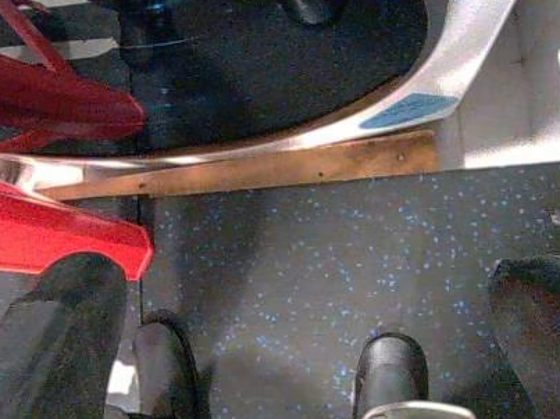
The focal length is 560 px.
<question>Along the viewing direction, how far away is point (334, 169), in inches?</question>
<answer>28.4</answer>
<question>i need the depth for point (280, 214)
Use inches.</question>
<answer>25.7</answer>
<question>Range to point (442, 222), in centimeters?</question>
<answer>62.4</answer>
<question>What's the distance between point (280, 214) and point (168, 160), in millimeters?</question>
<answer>159</answer>
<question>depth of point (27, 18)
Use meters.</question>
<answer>0.557</answer>
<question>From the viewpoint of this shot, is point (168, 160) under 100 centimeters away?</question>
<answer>yep</answer>
